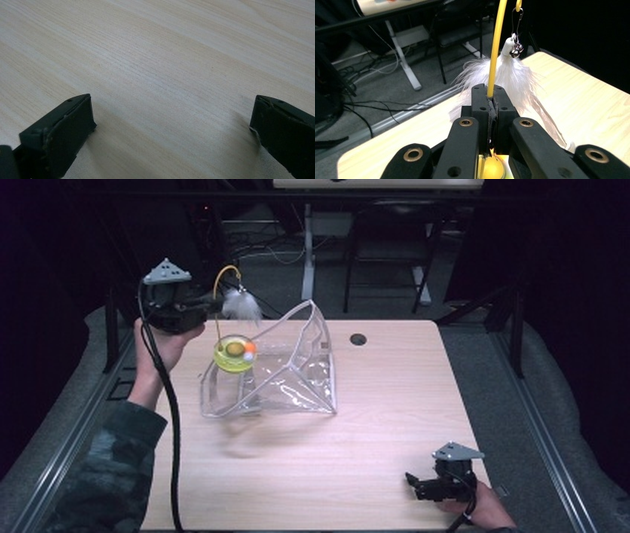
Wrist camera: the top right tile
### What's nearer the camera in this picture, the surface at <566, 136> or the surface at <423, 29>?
surface at <566, 136>

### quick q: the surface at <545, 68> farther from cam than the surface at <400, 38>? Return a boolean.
False

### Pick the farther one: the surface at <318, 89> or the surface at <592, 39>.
surface at <318, 89>

